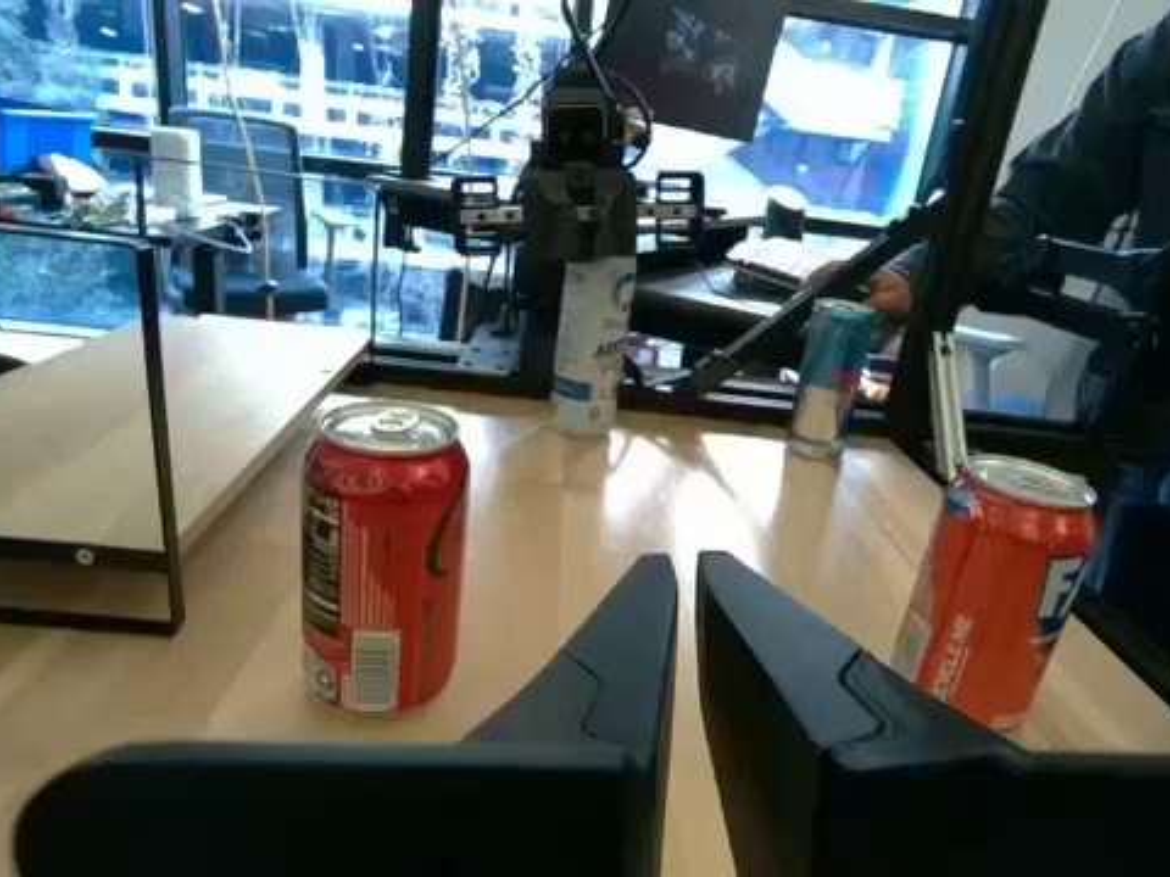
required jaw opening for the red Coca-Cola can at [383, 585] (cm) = 6.2
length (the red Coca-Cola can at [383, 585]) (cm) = 12.9
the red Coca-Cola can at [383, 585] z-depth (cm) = 30.1
